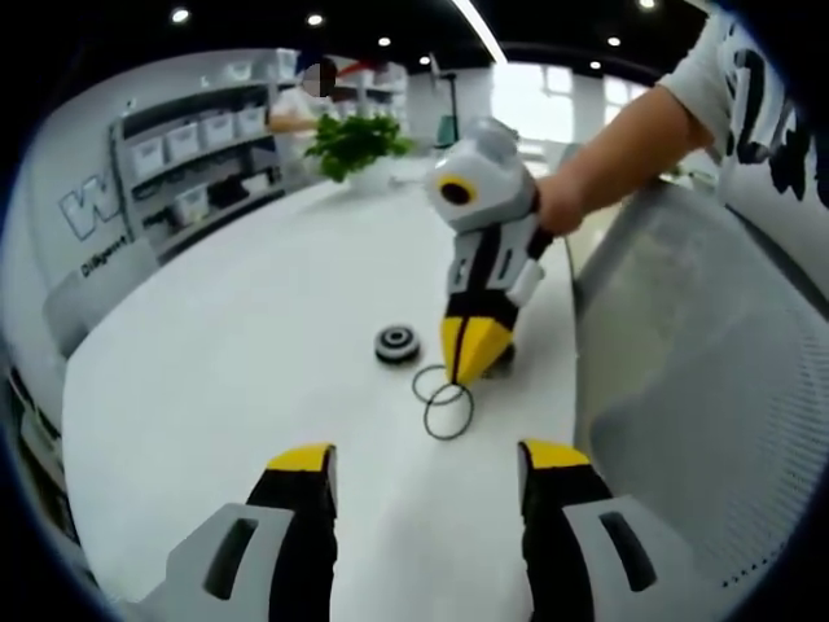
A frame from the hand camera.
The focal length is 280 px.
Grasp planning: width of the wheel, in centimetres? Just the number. 4.1
